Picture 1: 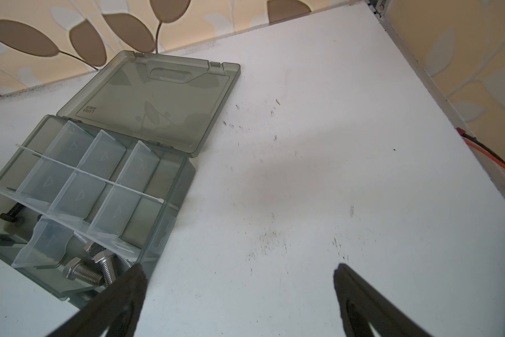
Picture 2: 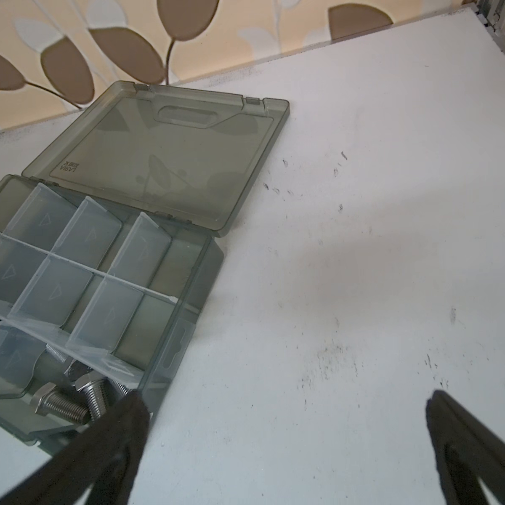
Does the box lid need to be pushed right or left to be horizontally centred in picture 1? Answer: right
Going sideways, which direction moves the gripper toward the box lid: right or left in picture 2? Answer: left
